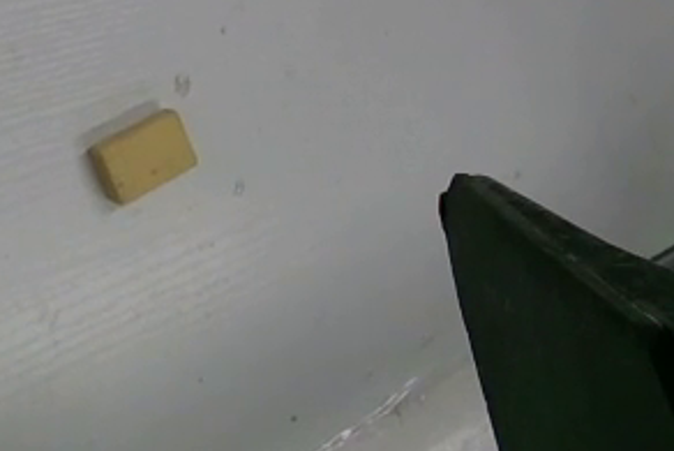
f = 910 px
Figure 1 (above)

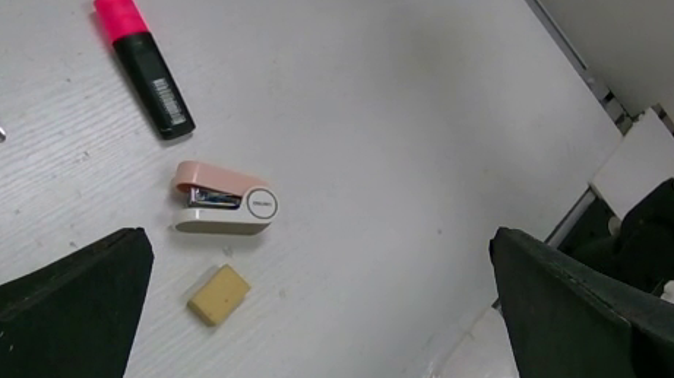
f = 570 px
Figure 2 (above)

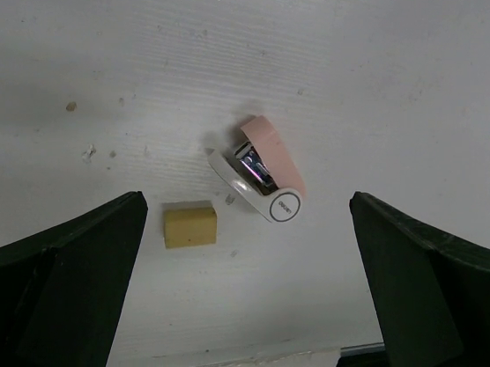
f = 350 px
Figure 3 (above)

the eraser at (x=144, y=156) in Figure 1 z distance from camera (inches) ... 12
